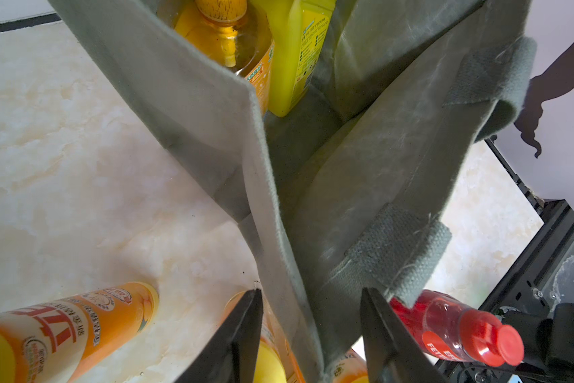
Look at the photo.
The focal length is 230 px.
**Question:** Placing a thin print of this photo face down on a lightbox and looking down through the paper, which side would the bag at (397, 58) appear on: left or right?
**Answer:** left

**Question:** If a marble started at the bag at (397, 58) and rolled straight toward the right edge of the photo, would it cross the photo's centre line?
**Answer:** no

